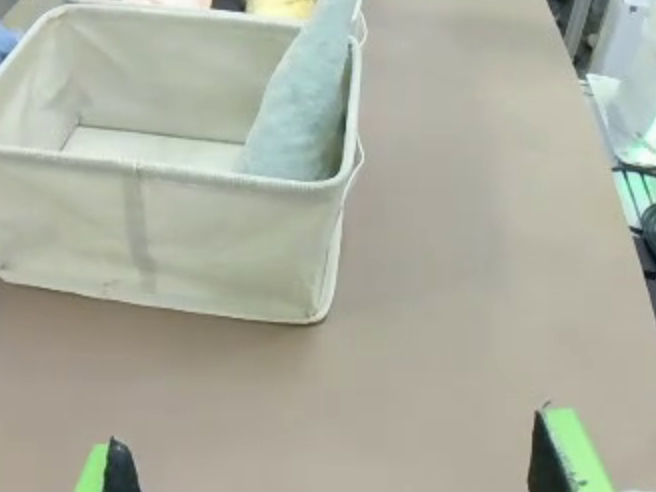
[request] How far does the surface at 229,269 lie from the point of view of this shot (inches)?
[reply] 20.2 inches.
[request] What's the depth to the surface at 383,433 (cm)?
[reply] 49.7 centimeters.
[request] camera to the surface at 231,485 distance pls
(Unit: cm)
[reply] 45.4 centimeters.
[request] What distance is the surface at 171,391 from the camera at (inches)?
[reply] 19.6 inches.
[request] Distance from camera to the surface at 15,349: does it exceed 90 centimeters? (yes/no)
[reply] No.
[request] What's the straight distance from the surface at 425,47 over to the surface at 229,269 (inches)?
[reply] 19.6 inches.
